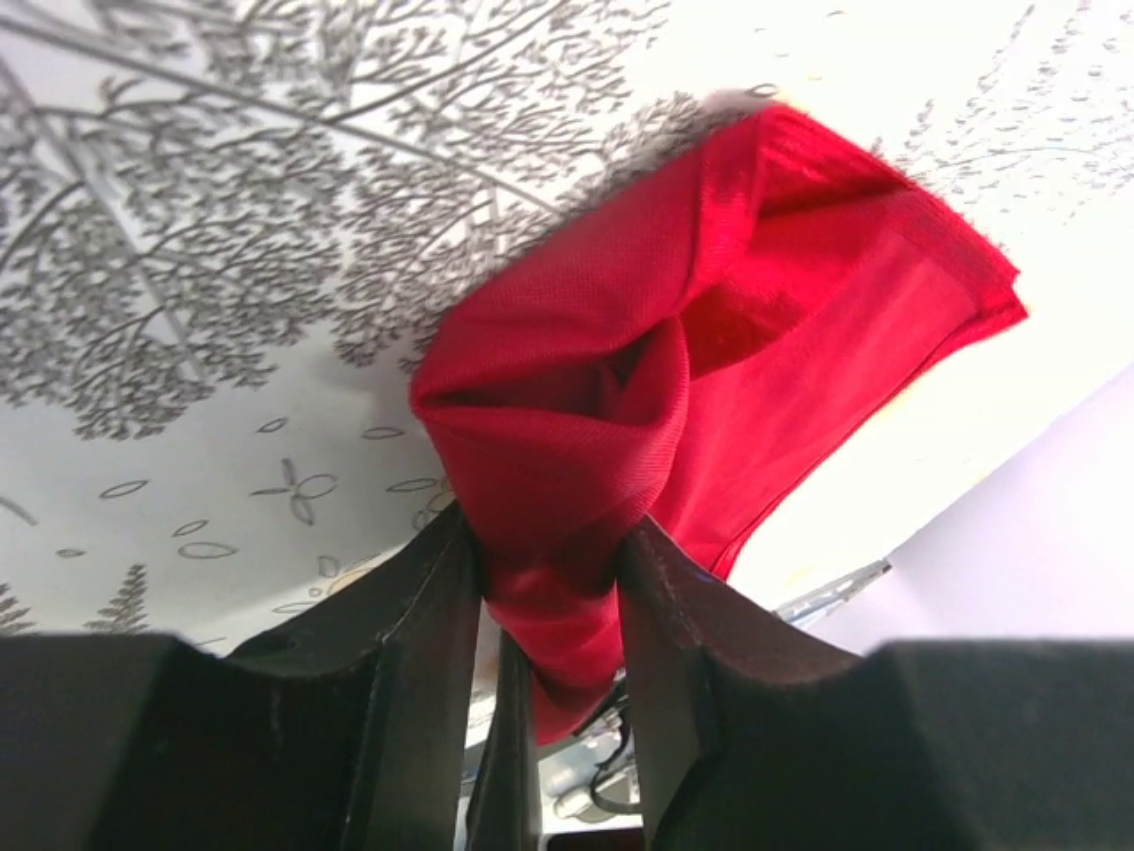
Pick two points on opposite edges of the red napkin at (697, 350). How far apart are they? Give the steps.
Physical span ≈ 10.4 cm
Edges: (483, 546), (893, 171)
Span in pixels = √((893 − 483)² + (546 − 171)²) = 556 px
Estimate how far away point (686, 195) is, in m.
0.10
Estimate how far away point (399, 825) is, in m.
0.08
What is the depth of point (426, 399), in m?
0.10
